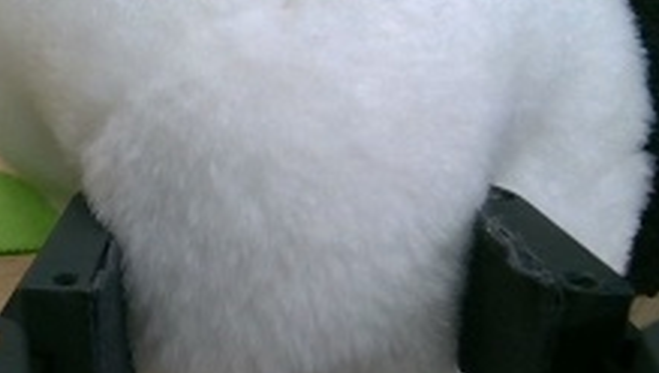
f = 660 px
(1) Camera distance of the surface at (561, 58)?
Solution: 11.3 cm
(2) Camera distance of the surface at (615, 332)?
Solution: 7.3 cm
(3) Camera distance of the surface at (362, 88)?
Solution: 8.4 cm
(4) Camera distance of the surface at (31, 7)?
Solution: 9.5 cm
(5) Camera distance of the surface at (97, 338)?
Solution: 7.1 cm
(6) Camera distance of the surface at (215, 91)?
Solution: 8.3 cm
